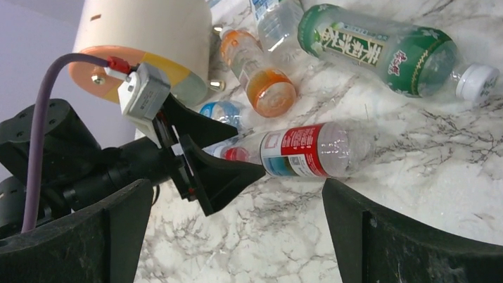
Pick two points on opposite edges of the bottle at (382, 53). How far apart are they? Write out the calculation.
Physical size ≈ 21.2 cm
Edges: (298, 34), (496, 79)
Size in pixels = √((496 − 298)² + (79 − 34)²) = 203 px
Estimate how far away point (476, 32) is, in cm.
28.8
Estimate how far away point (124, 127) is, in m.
0.949
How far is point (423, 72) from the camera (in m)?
0.265
